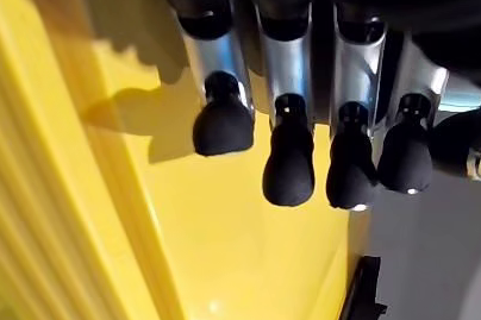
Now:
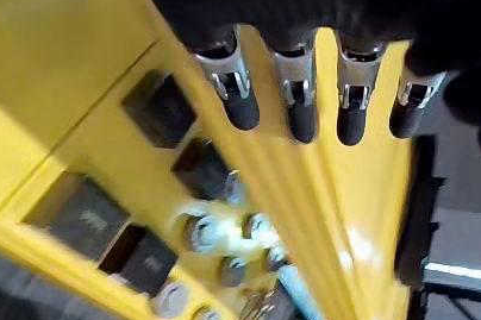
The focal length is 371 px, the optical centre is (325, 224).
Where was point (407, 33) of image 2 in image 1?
on the gripper
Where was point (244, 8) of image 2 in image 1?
on the gripper
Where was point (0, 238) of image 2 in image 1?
out of view
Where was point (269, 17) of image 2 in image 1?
on the gripper
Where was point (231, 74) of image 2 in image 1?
on the gripper
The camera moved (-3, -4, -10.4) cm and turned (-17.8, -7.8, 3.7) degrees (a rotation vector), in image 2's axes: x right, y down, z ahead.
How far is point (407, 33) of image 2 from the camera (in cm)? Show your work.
In image 1: it moves with the camera, so can't triangulate
Estimated depth ≈ 6.8 cm
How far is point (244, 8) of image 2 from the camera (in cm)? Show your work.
In image 1: it moves with the camera, so can't triangulate
Estimated depth ≈ 7.4 cm
